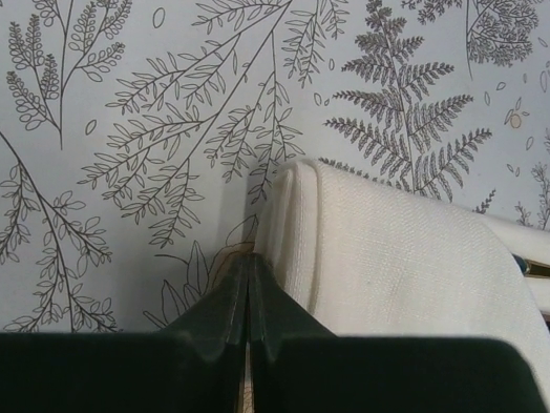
(1) how far apart the surface at (492, 394) and the surface at (463, 28)
I need it in cm. Format: JSON
Solution: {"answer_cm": 21.3}
(2) What depth would a depth sensor at the camera report for the surface at (492, 394) in cm? Format: JSON
Solution: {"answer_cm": 3.2}
(3) What is the Euclidean distance between the surface at (533, 339) and the surface at (357, 277) in cm? Format: JSON
Solution: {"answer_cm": 9.4}
(4) Give me the depth of the surface at (467, 61). I need it in cm. Format: JSON
Solution: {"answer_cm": 20.4}
(5) please estimate depth for the surface at (357, 277)
I need it in cm. Format: JSON
Solution: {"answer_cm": 15.0}
(6) If you measured from the camera, would the surface at (533, 339) or the surface at (353, 306) be closer? Format: JSON
Solution: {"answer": "surface at (353, 306)"}
